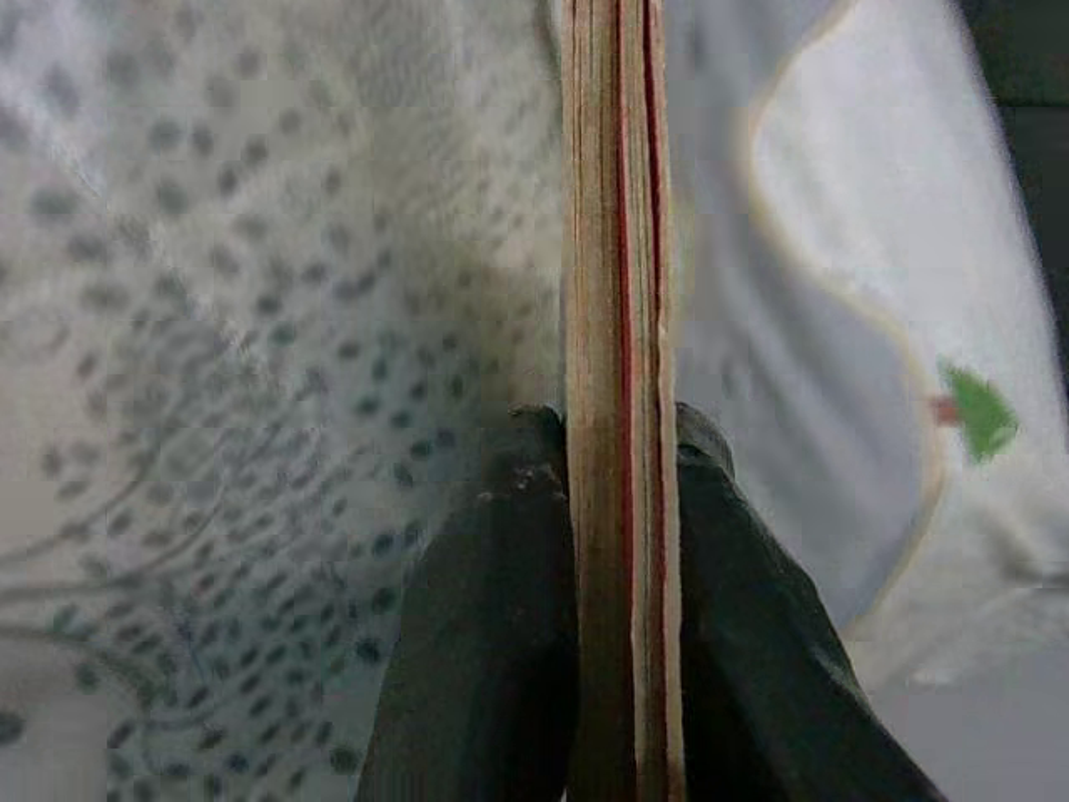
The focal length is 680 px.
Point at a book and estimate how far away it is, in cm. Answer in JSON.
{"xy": [618, 209], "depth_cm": 7.7}
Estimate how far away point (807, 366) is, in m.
0.262
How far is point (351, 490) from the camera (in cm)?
17.8
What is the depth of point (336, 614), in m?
0.165
